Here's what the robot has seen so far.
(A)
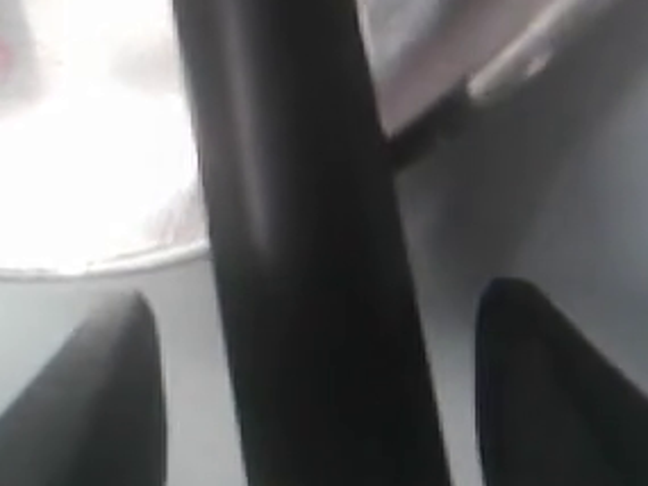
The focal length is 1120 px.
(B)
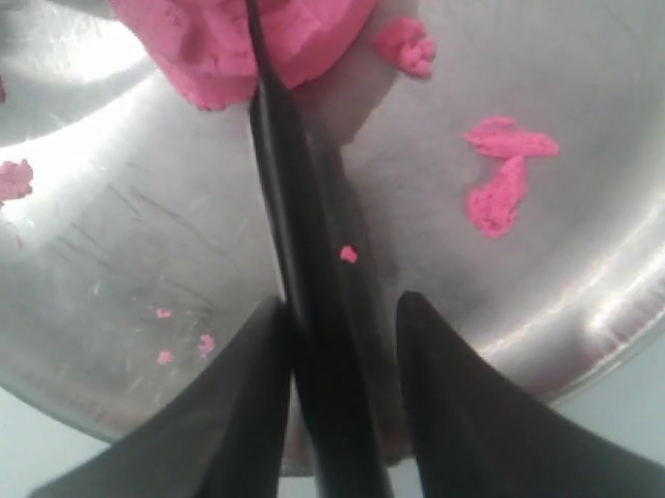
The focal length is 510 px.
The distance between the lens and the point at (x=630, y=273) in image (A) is 123 mm.
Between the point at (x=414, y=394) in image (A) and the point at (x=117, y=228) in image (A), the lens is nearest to the point at (x=414, y=394) in image (A).
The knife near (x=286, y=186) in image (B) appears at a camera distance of 110 mm.
